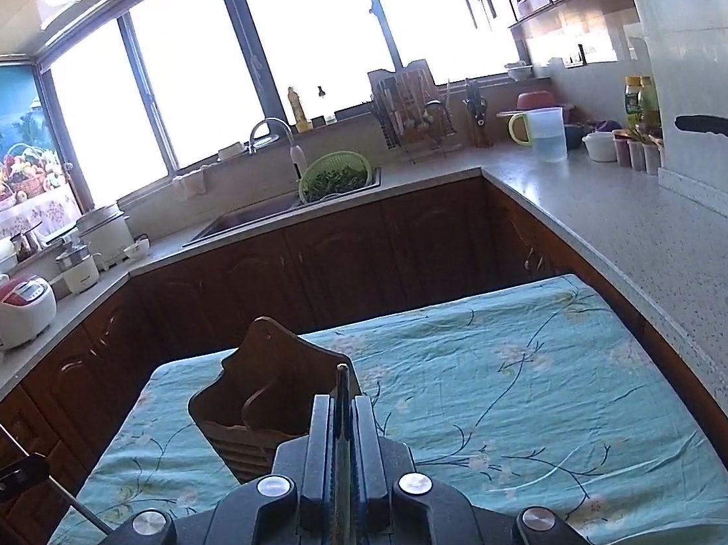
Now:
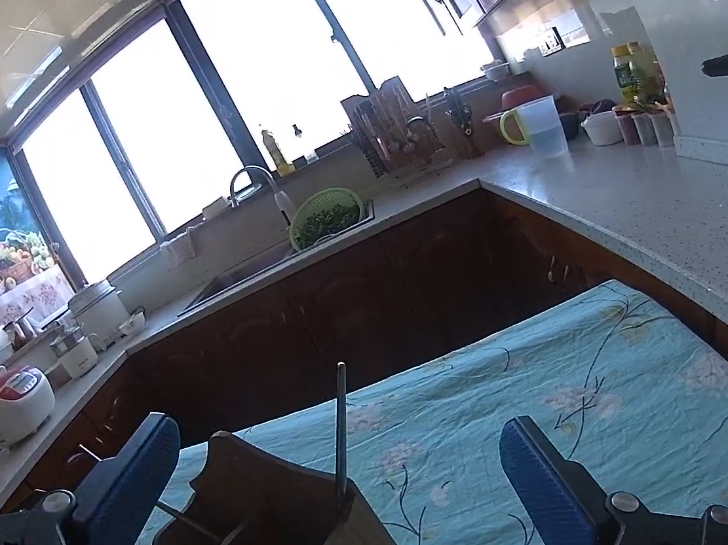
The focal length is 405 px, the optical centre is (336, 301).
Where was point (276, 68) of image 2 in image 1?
[312, 30]
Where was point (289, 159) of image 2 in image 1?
[309, 117]
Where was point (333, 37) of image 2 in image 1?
[371, 11]
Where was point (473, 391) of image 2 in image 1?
[440, 336]
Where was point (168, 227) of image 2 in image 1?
[182, 162]
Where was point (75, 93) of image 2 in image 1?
[111, 22]
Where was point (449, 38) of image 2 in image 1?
[481, 31]
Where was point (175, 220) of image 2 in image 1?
[190, 156]
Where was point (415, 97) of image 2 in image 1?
[437, 81]
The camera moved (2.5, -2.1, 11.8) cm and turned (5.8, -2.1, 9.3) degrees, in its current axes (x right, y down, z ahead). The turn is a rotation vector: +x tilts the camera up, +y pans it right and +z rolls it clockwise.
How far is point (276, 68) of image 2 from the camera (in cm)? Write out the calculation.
In image 1: (312, 30)
Lens distortion: too large to triangulate
Estimated depth ≈ 166.3 cm
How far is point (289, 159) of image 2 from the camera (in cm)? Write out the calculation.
In image 1: (309, 117)
Lens distortion: too large to triangulate
Estimated depth ≈ 169.4 cm
